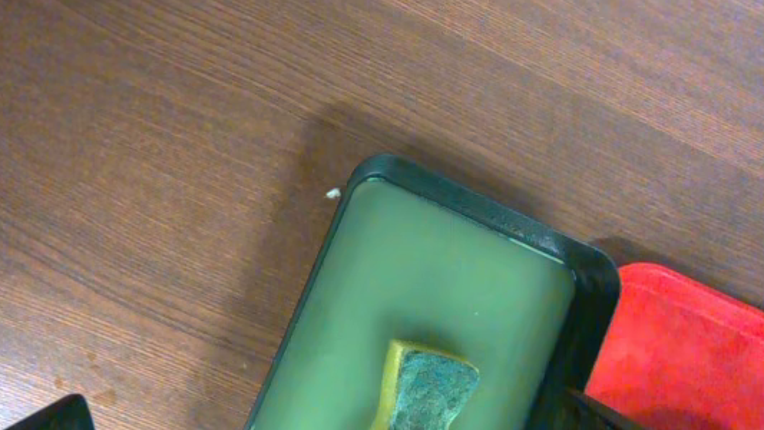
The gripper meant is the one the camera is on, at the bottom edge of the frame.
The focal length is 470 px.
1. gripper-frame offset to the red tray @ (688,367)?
Right 26.5 cm, down 15.2 cm, forward 19.6 cm.
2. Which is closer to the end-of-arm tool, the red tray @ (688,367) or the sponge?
The sponge.
